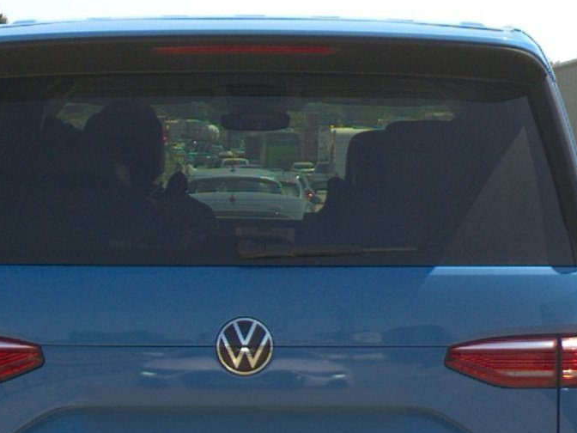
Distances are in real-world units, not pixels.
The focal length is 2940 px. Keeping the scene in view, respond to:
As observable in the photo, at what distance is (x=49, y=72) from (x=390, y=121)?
80cm

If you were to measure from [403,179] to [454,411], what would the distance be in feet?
1.77

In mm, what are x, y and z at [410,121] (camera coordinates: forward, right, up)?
(6801, 283, 218)

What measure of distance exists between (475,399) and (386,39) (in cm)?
91

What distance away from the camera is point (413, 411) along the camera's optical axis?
264 inches

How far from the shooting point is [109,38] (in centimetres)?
744

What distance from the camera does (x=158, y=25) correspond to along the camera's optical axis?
7.06 m

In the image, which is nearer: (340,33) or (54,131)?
(54,131)

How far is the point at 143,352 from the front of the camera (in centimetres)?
670

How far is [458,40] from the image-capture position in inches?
290

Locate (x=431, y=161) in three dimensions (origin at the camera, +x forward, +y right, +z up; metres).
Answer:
(6.85, 0.33, 0.13)

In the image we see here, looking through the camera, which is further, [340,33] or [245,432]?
[340,33]

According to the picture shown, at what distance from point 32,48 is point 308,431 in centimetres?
109

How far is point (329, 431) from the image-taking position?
6.73 meters

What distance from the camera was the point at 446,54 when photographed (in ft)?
22.1

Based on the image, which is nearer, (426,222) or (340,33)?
(426,222)

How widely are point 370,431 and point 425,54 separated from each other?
2.85 ft

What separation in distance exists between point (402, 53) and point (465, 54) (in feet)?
0.48

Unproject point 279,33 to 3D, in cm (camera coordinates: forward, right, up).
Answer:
(738, -2, 46)

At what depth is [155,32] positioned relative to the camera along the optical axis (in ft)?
23.9

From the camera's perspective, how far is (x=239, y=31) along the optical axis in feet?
23.6
